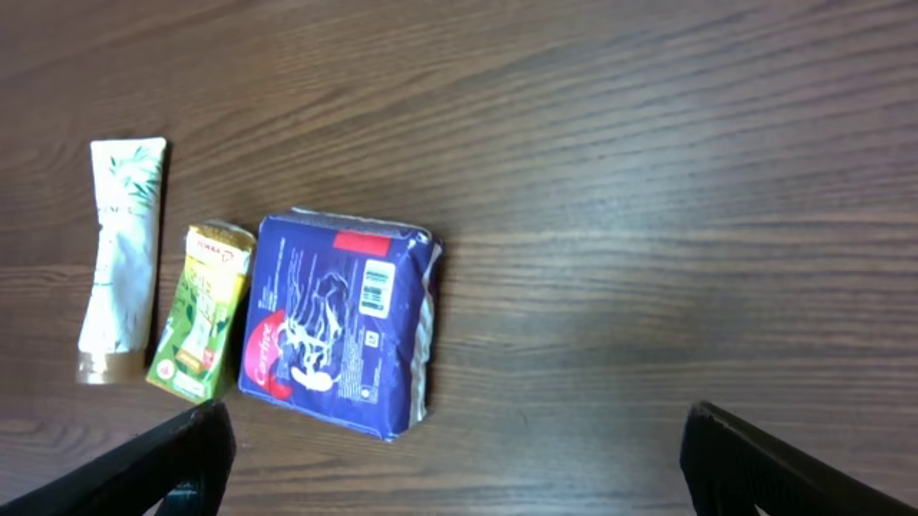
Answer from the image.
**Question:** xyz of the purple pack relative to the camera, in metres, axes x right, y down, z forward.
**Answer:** (-0.071, 0.042, 0.286)

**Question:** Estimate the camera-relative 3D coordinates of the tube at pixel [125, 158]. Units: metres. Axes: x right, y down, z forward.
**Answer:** (-0.292, -0.087, 0.409)

